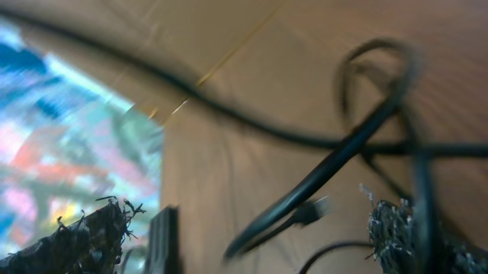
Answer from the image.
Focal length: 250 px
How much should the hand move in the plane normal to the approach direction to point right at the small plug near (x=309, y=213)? The gripper should go 3.1 inches to the right and 5.2 inches down.
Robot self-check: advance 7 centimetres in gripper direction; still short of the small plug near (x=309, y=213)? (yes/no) Yes.
